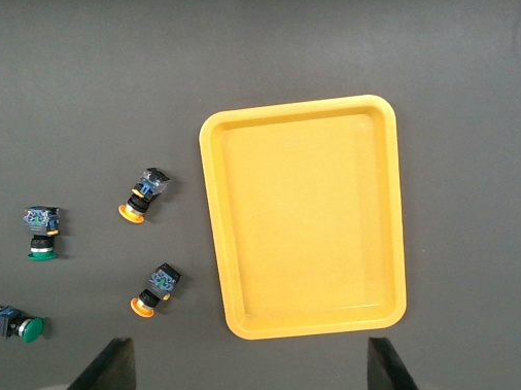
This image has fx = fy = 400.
The yellow tray — how wide is it in reality? (Unit: metres) 0.269
depth of the yellow tray
(Unit: metres) 0.589
